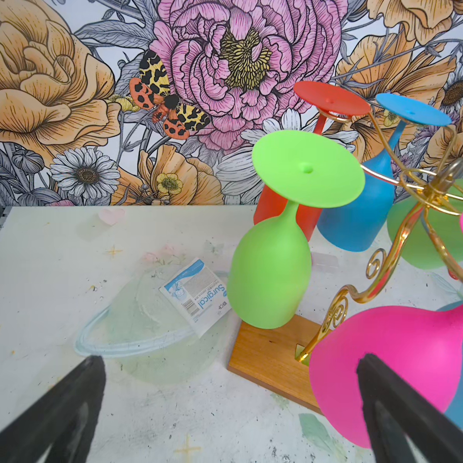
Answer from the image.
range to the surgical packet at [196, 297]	46.1 cm
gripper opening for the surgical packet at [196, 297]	9.2 cm
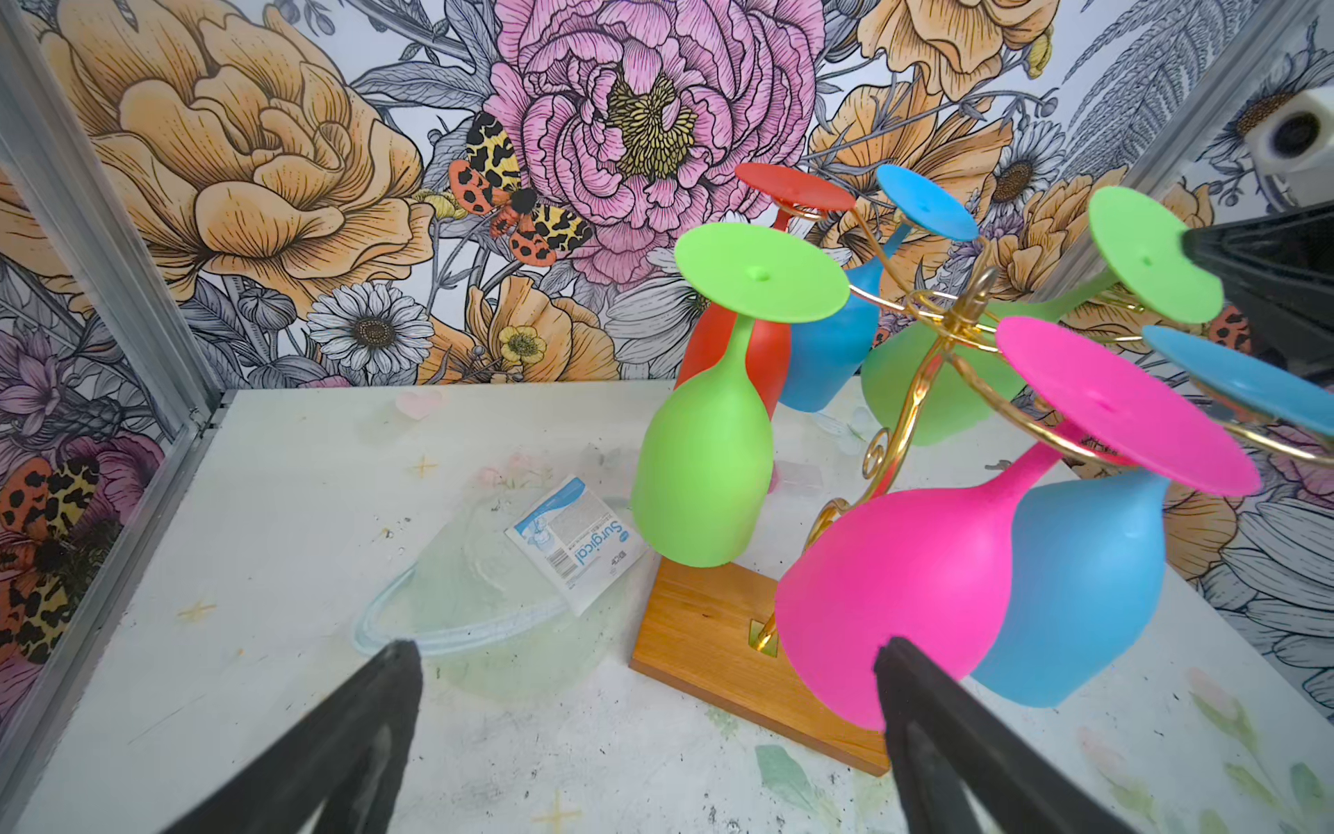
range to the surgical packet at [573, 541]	46.9 cm
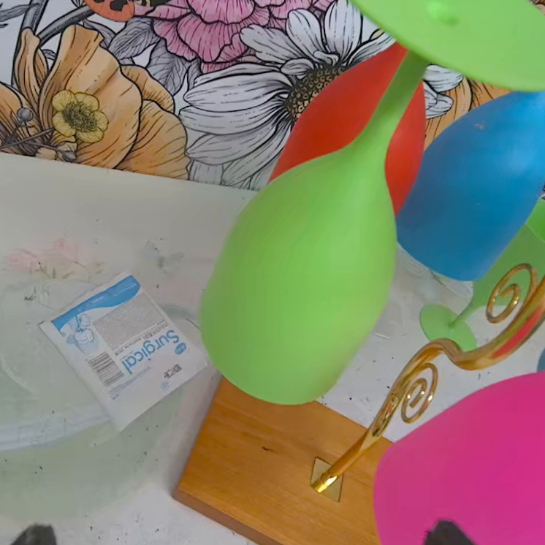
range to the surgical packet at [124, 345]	42.0 cm
